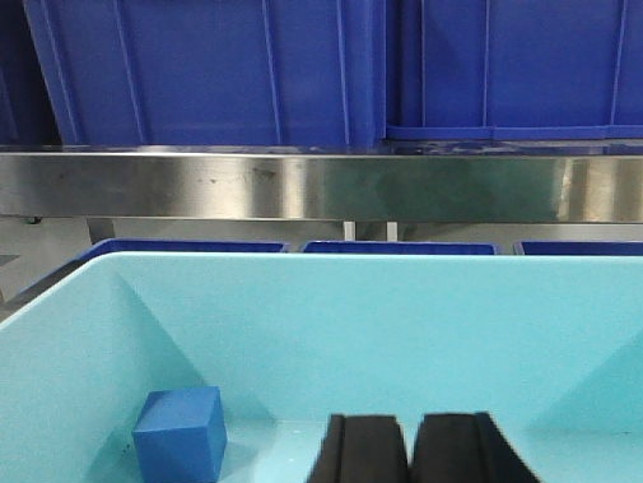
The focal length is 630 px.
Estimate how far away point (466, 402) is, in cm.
35.4
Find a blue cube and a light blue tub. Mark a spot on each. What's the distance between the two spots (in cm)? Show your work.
Blue cube: at (178, 437), depth ~ 30.2 cm
Light blue tub: at (383, 306), depth ~ 33.1 cm
Gap in the image plane ~ 11.5 cm
Depth gap = 33.1 - 30.2 = 2.9 cm
Straight-line distance = sqrt(gap in the image plane**2 + depth gap**2) = sqrt(11.5**2 + 2.9**2) = 11.9 cm
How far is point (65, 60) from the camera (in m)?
0.585
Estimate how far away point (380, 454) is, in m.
0.093
